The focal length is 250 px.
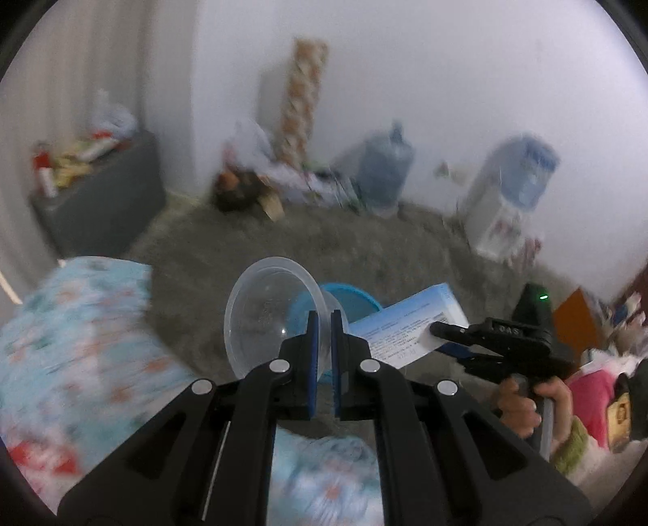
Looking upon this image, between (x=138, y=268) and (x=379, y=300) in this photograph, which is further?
(x=379, y=300)

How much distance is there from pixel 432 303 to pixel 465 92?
126.5 cm

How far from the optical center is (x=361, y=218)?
1.258 metres

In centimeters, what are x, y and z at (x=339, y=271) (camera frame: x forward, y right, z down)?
(99.1, 5.5, 5.4)

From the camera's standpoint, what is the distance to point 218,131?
1.042 m

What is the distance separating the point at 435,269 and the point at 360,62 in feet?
3.644

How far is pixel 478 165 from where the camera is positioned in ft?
3.862

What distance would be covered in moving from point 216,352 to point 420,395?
2.438ft

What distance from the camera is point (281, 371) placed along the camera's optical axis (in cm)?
7.9

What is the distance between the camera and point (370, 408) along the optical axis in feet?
0.220

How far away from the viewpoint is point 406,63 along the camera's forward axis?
91.7cm

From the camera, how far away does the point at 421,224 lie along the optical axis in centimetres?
134.3

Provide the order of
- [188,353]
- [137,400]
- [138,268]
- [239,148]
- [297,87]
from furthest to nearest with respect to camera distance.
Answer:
[239,148] > [297,87] > [188,353] > [138,268] > [137,400]

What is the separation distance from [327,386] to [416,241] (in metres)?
0.925

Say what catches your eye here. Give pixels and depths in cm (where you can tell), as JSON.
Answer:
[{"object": "blue basin", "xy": [357, 302], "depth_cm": 67.7}, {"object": "clear plastic container", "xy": [269, 319]}]

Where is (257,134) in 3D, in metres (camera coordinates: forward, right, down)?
(1.191, -0.369, -0.665)

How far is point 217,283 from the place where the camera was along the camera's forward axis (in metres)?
0.837

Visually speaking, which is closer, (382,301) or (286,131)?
(382,301)
